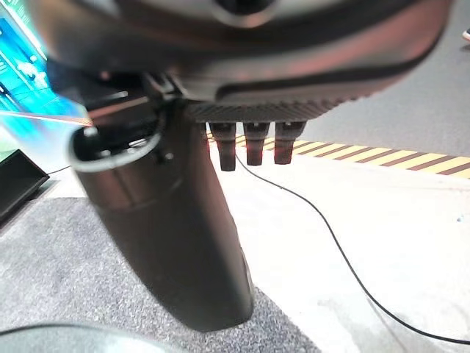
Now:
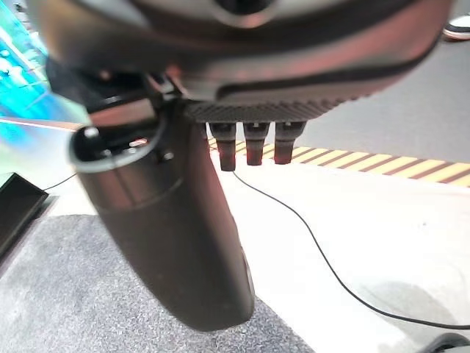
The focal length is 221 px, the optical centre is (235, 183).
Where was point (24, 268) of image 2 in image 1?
[9, 246]
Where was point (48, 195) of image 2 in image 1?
[48, 178]
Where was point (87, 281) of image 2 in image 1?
[70, 262]
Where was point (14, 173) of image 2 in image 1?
[18, 150]
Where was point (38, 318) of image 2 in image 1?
[11, 298]
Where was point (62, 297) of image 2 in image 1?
[40, 277]
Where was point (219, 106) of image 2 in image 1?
on the gripper
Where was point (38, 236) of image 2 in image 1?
[30, 216]
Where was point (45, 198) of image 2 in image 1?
[45, 180]
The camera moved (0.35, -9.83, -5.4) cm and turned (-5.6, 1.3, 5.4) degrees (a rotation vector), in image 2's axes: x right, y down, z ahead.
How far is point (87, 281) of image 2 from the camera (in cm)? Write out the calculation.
Same point in image 1: (70, 262)
Lens distortion: small
Without the rotation = (70, 262) rotated by (5.6, -1.3, -5.4) degrees = (75, 254)
Disparity in y = 254 - 281 = -27 px
Pixels from centre = 254 - 183 = 71 px
Depth = (focal length * move down - pixels from centre * move ahead) / disparity = (221 * (-9.83) - 71 * (-5.4)) / (-27) = (-2172.43 - (-383.4)) / (-27) = -1789.03 / (-27) = 66.3 cm
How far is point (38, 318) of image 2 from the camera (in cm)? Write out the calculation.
Same point in image 1: (11, 298)
Lens distortion: too large to triangulate
Depth: about 64.8 cm
